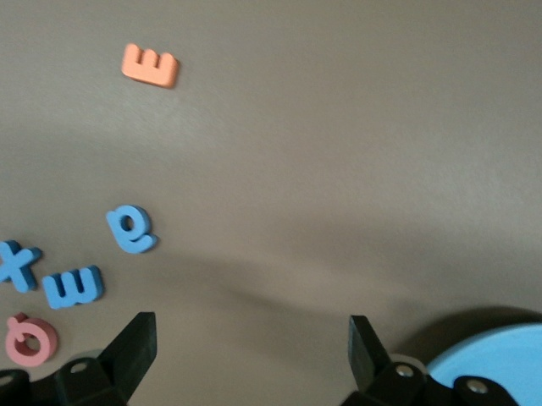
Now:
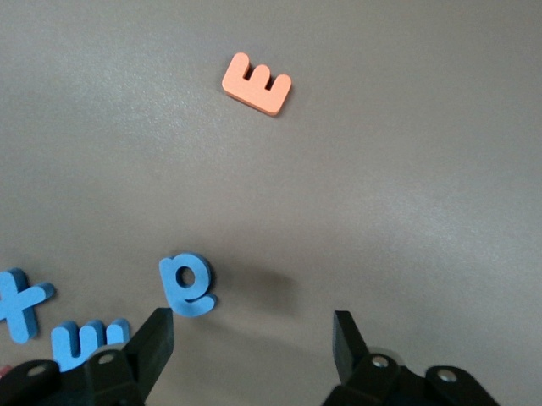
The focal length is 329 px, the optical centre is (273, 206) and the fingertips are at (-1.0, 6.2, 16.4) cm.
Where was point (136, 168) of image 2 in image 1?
[76, 149]
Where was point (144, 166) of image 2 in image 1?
[83, 146]
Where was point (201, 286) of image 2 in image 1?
[141, 228]
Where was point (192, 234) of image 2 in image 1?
[126, 190]
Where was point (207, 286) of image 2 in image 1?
[145, 227]
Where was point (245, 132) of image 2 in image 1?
[150, 104]
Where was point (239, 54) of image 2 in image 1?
[129, 45]
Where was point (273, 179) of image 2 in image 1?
[181, 138]
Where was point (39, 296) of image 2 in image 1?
[29, 256]
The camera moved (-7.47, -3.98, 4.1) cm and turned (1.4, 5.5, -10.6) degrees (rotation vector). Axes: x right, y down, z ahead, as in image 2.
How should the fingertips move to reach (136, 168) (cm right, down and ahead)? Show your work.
Match in image 1: (76, 149)
Lens distortion: small
Corrected for the turn = (76, 149) rotated by (-1.4, -5.5, 10.6) degrees = (46, 114)
Parallax in x = 46 − 136 = -90 px
Pixels from centre = 46 − 273 = -227 px
Depth = (focal length × move right − pixels from centre × move ahead) ÷ parallax = (329 × (-7.47) − (-227) × 4.1) ÷ (-90) = (-2457.63 − (-930.7)) ÷ (-90) = -1526.93 ÷ (-90) = 17.0 cm
Right of the camera = (x − centre x) × depth ÷ focal length = (136 − 273) × 17.0 ÷ 329 = -7.1 cm
Down from the camera = (y − centre y) × depth ÷ focal length = (168 − 206) × 17.0 ÷ 329 = -2.0 cm
From the fingertips = (right, down, depth) − fingertips = (-7.1, -2.0, 17.0) − (-1.0, 6.2, 16.4) = (-6.1, -8.2, 0.6) cm
Would closing now pinch that exact spot? no
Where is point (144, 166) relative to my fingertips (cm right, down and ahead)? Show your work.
Match in image 1: (83, 146)
Lens distortion: small
Corrected for the turn = (83, 146) rotated by (-1.4, -5.5, 10.6) degrees = (54, 112)
Parallax in x = 54 − 144 = -90 px
Pixels from centre = 54 − 273 = -219 px
Depth = (focal length × move right − pixels from centre × move ahead) ÷ parallax = (329 × (-7.47) − (-219) × 4.1) ÷ (-90) = (-2457.63 − (-897.9)) ÷ (-90) = -1559.73 ÷ (-90) = 17.3 cm
Right of the camera = (x − centre x) × depth ÷ focal length = (144 − 273) × 17.3 ÷ 329 = -6.8 cm
Down from the camera = (y − centre y) × depth ÷ focal length = (166 − 206) × 17.3 ÷ 329 = -2.1 cm
From the fingertips = (right, down, depth) − fingertips = (-6.8, -2.1, 17.3) − (-1.0, 6.2, 16.4) = (-5.8, -8.3, 0.9) cm
Would closing now pinch that exact spot? no
